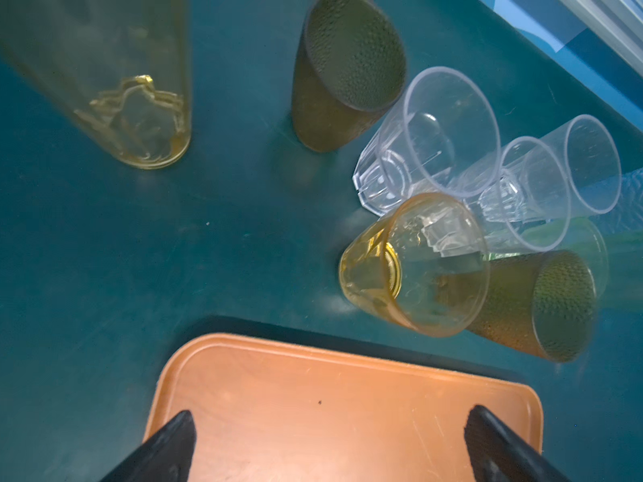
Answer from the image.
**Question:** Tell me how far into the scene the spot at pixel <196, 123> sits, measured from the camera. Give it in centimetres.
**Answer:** I'd estimate 21.5 cm.

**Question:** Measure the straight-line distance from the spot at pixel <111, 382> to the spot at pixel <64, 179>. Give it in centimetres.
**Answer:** It comes to 12.6 cm.

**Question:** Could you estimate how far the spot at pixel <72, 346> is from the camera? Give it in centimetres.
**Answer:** Close to 16.8 cm.

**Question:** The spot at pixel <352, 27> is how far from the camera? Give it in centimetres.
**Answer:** 19.8 cm, roughly.

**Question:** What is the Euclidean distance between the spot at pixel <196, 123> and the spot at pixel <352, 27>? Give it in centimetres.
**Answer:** 13.0 cm or so.

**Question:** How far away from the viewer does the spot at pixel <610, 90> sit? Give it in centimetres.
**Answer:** It's about 41.0 cm away.

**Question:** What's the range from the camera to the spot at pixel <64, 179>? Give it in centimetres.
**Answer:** About 18.2 cm.

